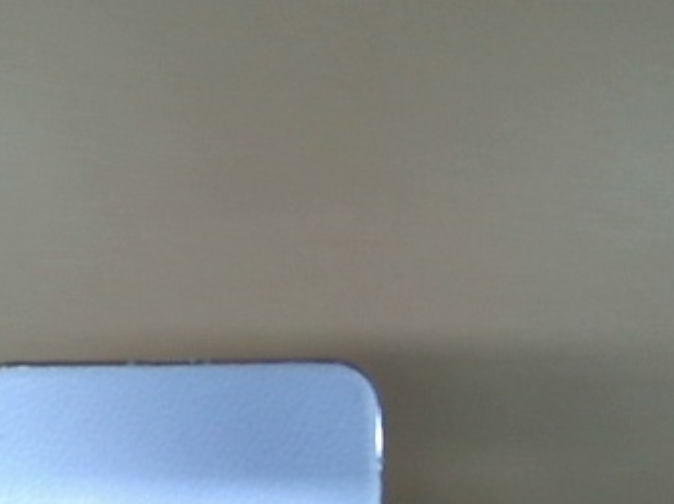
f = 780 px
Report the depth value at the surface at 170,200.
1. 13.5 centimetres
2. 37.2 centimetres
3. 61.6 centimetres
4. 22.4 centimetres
4.

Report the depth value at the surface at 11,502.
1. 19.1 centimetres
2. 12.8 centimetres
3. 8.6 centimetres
2.

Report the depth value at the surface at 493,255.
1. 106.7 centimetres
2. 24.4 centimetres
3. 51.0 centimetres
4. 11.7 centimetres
2.

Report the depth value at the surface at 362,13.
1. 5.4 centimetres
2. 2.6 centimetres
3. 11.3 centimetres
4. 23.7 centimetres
4.

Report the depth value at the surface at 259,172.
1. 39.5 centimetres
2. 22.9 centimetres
2.

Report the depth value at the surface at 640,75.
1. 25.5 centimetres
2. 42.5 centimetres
1.

